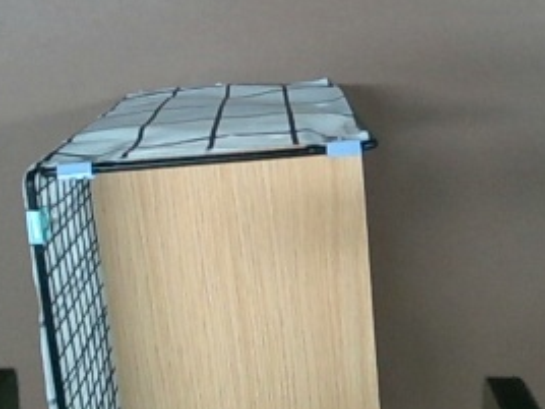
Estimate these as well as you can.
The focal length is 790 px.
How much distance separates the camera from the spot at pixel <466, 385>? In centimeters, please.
62.9cm
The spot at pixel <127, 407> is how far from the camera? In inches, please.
17.5in
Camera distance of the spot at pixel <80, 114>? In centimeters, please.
58.0cm
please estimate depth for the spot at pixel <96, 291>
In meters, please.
0.419m
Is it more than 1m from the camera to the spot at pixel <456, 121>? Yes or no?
no
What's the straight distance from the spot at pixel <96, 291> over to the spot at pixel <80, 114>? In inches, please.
8.0in
